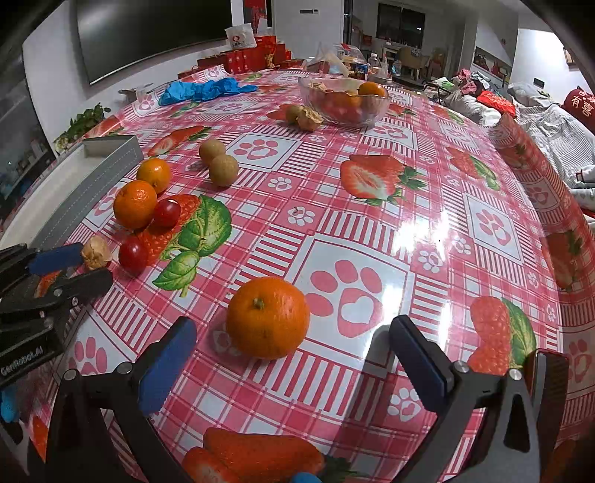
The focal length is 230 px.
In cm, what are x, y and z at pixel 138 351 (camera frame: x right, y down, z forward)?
(-8.8, 5.6, 10.2)

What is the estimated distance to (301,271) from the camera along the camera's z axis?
13.3 cm

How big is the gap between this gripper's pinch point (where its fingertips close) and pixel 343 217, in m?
0.08

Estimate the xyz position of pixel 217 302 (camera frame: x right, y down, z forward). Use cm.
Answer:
(-4.1, 2.7, 12.2)

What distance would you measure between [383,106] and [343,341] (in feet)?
0.89

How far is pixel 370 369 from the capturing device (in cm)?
9.9

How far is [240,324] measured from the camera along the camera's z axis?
88 mm

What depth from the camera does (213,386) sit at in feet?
0.31

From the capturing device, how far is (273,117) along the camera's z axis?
0.890ft

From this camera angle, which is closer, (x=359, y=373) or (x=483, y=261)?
(x=359, y=373)

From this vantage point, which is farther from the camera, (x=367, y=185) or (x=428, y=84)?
(x=428, y=84)

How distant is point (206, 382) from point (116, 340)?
6.8 centimetres

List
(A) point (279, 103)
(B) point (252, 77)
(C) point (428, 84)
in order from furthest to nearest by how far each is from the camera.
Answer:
(C) point (428, 84) → (B) point (252, 77) → (A) point (279, 103)

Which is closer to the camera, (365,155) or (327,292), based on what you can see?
(327,292)

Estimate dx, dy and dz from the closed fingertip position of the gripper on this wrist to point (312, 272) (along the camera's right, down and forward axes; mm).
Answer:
(11, -26, 3)

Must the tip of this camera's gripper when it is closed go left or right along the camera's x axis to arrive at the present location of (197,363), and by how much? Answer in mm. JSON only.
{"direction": "left", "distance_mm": 50}

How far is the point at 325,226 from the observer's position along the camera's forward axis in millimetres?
154

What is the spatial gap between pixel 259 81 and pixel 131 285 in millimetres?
529

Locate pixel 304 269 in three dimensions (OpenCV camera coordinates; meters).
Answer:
(0.007, 0.009, 0.134)

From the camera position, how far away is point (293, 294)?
9.5 centimetres

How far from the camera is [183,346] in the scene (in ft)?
0.30

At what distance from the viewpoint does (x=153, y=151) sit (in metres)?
0.24

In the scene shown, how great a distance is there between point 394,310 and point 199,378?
0.366ft

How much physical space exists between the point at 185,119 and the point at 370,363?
0.40 m

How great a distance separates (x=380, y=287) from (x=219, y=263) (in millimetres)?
98

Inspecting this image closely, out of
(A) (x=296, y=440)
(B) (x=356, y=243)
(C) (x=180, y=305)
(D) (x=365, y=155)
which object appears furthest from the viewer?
(D) (x=365, y=155)

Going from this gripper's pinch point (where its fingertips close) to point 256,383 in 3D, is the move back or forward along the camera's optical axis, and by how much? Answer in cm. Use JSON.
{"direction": "back", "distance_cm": 3.3}
